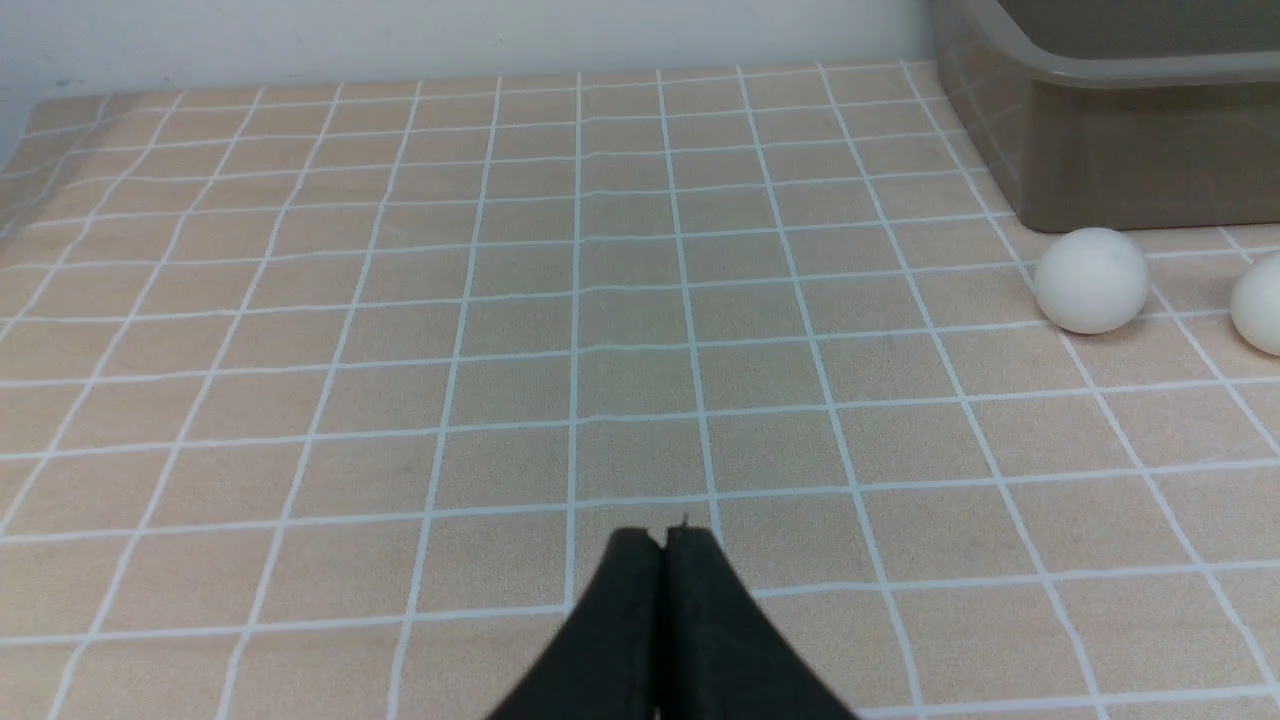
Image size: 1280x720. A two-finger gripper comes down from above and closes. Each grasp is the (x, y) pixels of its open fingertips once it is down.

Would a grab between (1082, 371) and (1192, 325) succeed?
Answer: No

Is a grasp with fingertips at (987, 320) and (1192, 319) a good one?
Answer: Yes

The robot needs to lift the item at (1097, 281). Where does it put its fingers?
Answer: [[985, 311], [1186, 315]]

